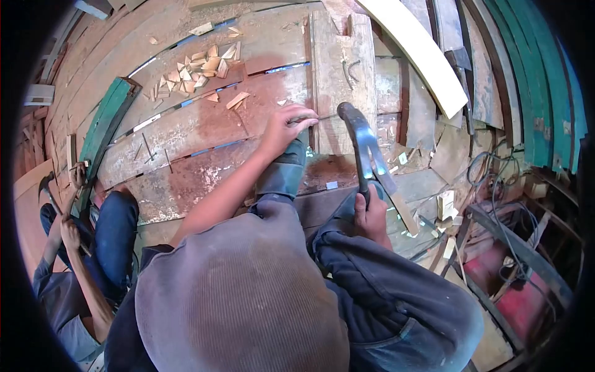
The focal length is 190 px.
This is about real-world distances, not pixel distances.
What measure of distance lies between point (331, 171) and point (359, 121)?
28.3 cm

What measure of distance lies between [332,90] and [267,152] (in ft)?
0.611

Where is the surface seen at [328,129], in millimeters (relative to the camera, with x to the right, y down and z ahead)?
(52, -113, 392)

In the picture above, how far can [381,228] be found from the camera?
13.79 inches

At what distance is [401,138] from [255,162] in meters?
0.377

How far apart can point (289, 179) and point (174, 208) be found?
406 mm

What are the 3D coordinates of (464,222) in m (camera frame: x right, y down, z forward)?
(0.658, 0.162, 0.556)

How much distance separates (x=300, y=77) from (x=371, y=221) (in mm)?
356

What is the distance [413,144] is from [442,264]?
657 mm

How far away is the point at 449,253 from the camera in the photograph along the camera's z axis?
2.015ft

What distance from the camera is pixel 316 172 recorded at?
49.6 centimetres

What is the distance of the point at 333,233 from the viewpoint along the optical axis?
1.353 feet

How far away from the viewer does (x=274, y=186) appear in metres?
0.426

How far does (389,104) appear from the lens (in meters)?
0.433

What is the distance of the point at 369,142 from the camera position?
21.1 centimetres

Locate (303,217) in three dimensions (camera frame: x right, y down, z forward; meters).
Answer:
(-0.001, 0.099, 0.540)

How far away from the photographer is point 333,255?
405 mm

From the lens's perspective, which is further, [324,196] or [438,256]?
[438,256]

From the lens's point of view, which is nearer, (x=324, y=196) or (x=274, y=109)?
(x=274, y=109)

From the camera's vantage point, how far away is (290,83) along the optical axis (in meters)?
0.406

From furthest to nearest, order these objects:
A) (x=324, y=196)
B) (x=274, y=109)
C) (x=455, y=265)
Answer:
(x=455, y=265), (x=324, y=196), (x=274, y=109)

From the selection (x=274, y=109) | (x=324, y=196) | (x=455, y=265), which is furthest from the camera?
(x=455, y=265)
